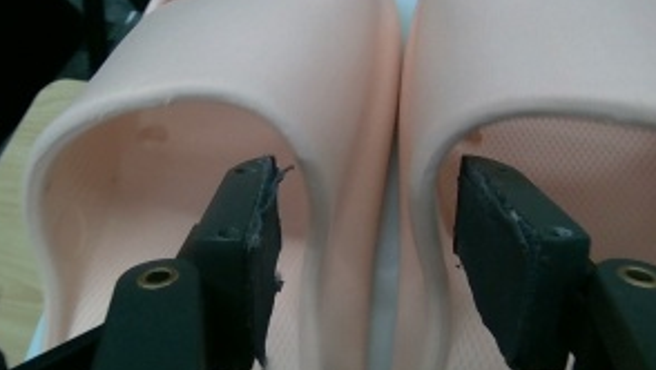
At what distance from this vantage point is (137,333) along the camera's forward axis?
0.06 m

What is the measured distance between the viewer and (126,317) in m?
0.06

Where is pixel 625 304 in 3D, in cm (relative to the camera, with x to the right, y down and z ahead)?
(3.9, 1.6, 6.4)

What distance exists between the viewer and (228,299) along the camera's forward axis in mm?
75

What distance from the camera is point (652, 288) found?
6.7cm

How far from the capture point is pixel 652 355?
0.06 m

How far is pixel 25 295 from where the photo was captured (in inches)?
15.08

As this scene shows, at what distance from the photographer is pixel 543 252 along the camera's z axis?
0.07 meters

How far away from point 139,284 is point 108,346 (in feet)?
0.04

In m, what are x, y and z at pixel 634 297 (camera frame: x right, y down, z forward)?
(0.041, 0.015, 0.065)

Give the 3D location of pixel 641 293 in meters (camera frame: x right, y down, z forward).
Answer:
(0.043, 0.015, 0.066)

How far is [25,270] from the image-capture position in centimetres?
39.3

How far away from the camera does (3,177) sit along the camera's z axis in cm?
43.9
